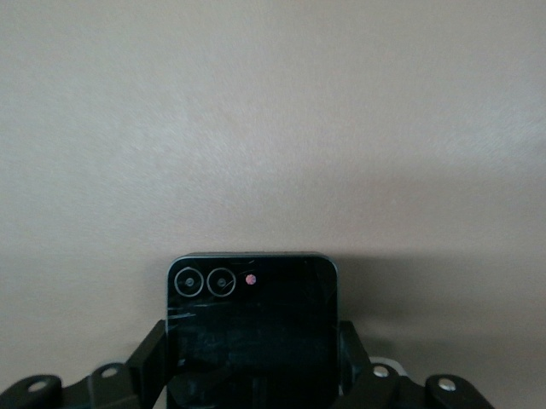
Operator: Say which is nearer to the lens: the small black phone near <252, 329> or the spot at pixel <464, 123>.
[a] the small black phone near <252, 329>
[b] the spot at pixel <464, 123>
Robot: [a]
Operator: Estimate the real-world distance between the spot at pixel <260, 315> and the small black phone near <252, 329>.
Robot: 0.6 centimetres
Operator: Find which of the spot at pixel <472, 375> and the spot at pixel <260, 315> lies farther from the camera.
[a] the spot at pixel <260, 315>
[b] the spot at pixel <472, 375>
Robot: [b]
Operator: Depth estimate for the spot at pixel <182, 290>, please.
[a] 13.8 centimetres
[b] 6.8 centimetres
[c] 1.7 centimetres
[d] 3.4 centimetres
Robot: [a]
Operator: How far is the spot at pixel <324, 144> from the spot at pixel <472, 375>?
[a] 4.6 centimetres
[b] 14.1 centimetres
[c] 8.0 centimetres
Robot: [b]
Operator: I want to know how far the spot at pixel <324, 144> is from the camera.
[a] 10.8 centimetres
[b] 16.8 centimetres
Robot: [b]
Operator: what is distance of the spot at pixel <319, 40> to the camera
[a] 26.9 centimetres
[b] 16.8 centimetres
[c] 43.2 centimetres
[d] 69.3 centimetres
Robot: [b]
